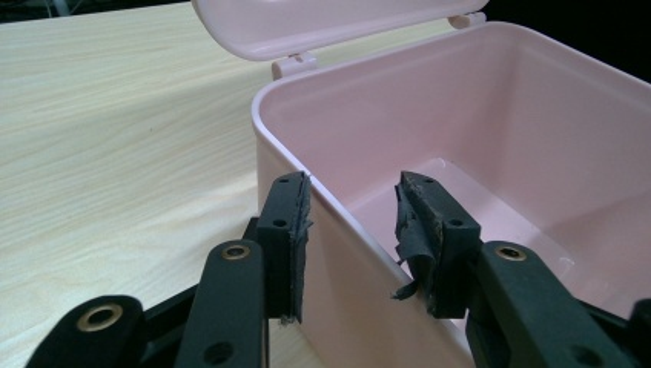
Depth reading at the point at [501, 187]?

28.2 cm.

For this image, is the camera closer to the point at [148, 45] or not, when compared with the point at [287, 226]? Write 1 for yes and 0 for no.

0

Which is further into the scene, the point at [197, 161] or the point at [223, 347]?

The point at [197, 161].

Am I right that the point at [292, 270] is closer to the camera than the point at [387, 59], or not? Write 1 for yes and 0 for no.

1

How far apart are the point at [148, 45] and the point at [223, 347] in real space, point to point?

42.5 cm.

